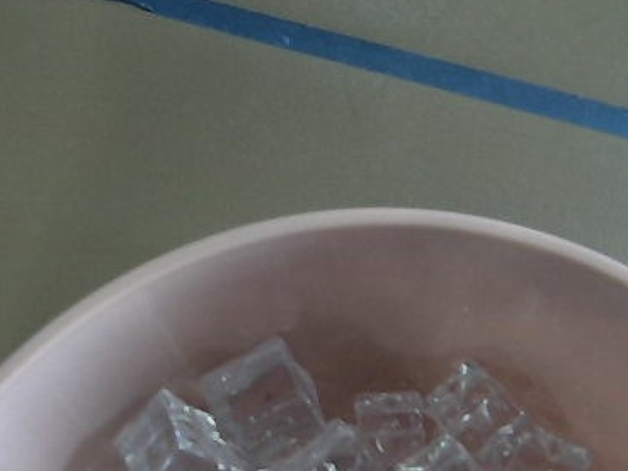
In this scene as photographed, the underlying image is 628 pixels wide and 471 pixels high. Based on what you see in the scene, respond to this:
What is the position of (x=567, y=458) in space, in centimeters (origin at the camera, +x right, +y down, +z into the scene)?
(6.5, 5.8, 20.5)

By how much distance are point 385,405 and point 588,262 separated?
75mm

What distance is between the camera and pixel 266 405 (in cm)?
20.1

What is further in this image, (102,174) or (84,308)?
(102,174)

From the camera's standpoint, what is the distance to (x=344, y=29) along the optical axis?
27.2 cm

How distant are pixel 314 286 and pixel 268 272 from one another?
0.01m

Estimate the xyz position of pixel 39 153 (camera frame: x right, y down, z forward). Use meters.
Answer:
(-0.088, -0.026, 0.251)

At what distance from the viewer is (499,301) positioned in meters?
0.18

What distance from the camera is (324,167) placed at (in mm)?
260

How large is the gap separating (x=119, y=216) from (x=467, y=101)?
0.12 metres

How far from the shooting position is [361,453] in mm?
201

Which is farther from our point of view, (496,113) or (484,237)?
(496,113)

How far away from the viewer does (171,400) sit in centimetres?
19.6

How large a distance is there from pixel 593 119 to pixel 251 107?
0.377 ft

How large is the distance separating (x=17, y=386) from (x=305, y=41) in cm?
16.5

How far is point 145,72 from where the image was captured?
0.858 ft

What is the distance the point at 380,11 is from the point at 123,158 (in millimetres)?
101

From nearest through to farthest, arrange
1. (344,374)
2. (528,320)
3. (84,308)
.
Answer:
(84,308)
(528,320)
(344,374)

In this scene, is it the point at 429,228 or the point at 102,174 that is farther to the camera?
the point at 102,174

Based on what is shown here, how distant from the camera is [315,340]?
0.663 feet

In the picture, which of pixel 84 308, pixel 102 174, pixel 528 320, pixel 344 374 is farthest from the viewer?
pixel 102 174

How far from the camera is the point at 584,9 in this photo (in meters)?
0.28

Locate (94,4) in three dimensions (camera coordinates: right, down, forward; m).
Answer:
(-0.074, -0.078, 0.266)
